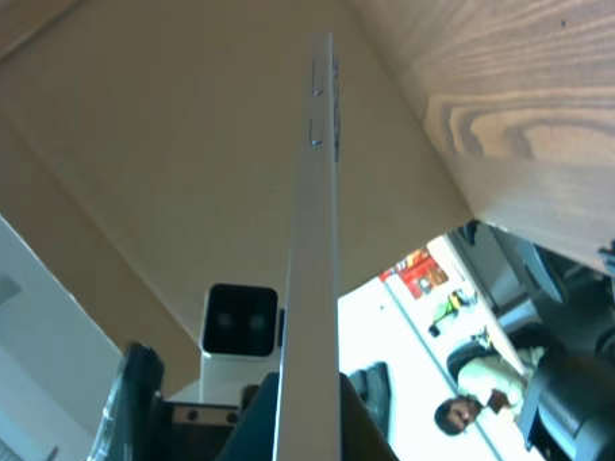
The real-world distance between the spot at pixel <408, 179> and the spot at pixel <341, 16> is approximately 11.3 inches.
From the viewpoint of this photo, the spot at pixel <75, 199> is 31.4 inches away.
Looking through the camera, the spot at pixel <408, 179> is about 29.9 inches away.
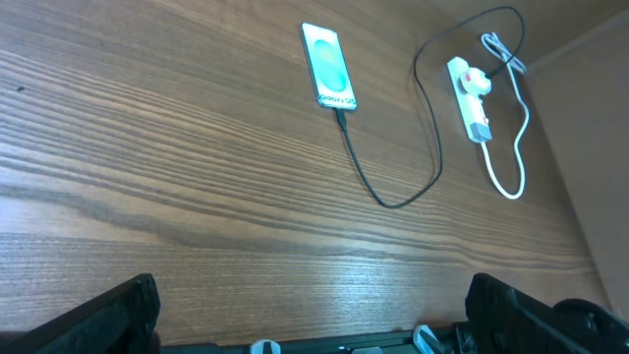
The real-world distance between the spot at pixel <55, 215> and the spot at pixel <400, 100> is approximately 19.8 inches.
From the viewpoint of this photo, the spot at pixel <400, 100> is 22.2 inches away.
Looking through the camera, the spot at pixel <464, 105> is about 26.5 inches away.
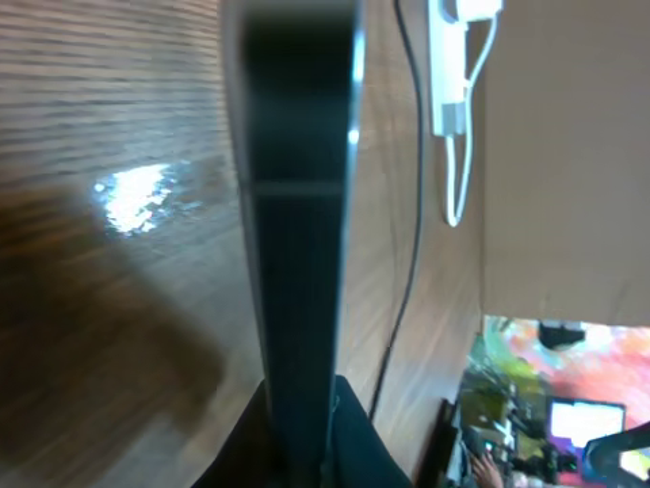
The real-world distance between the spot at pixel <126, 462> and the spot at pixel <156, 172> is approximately 3.3 inches.
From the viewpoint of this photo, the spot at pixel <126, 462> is 4.8 inches away.
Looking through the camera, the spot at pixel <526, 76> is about 30.0 inches away.
